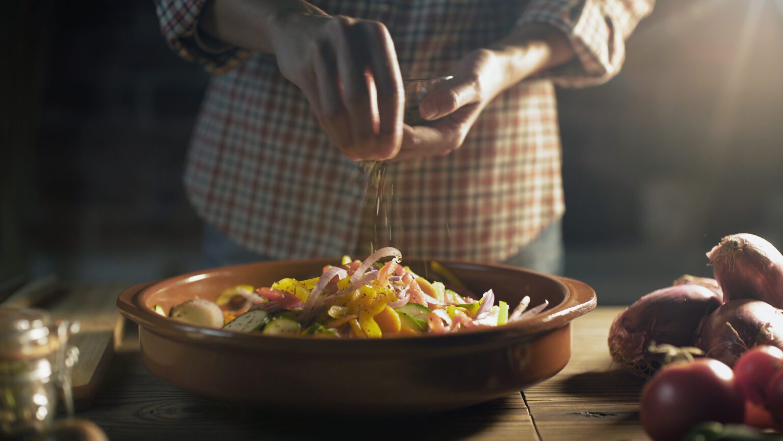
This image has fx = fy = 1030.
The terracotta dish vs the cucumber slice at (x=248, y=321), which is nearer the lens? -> terracotta dish
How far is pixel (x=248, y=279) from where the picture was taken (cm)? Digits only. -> 93.1
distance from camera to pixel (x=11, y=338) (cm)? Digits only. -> 59.3
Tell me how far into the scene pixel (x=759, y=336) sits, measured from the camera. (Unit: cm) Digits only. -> 74.6
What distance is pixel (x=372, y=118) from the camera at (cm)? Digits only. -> 77.2
